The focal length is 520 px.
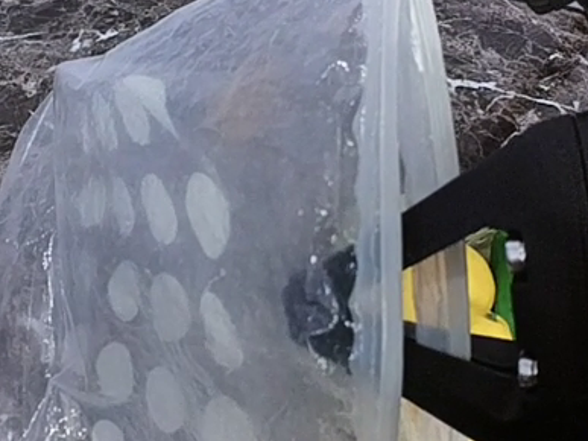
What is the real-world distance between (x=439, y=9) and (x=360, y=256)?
486 mm

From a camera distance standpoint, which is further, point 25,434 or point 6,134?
point 6,134

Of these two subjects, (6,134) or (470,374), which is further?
(6,134)

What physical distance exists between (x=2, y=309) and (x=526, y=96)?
487 millimetres

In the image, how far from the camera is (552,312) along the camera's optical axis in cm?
7.5

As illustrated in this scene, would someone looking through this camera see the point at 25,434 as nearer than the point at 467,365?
No

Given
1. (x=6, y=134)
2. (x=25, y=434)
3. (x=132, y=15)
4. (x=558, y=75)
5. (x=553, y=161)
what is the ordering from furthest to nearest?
(x=558, y=75) > (x=132, y=15) > (x=6, y=134) > (x=25, y=434) > (x=553, y=161)

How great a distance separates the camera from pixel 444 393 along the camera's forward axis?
0.099m

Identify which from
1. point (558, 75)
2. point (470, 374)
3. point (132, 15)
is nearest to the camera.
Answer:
point (470, 374)

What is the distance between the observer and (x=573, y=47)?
1.778 ft

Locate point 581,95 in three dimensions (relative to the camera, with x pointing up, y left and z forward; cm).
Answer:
(13.5, -31.5, 50.0)

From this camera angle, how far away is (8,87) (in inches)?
14.20

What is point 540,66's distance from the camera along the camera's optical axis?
0.506 m

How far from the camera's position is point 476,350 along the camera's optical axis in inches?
4.31

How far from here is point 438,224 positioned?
93 millimetres

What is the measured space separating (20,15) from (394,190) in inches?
17.11

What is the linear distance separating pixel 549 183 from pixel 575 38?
0.611 meters

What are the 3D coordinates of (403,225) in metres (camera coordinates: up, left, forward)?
(-0.001, -0.021, 0.100)

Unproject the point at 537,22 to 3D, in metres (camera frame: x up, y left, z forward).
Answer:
(0.235, -0.293, 0.548)

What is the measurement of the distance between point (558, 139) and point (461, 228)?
0.98 inches

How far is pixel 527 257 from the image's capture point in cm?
7.7

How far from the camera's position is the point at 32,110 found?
355mm
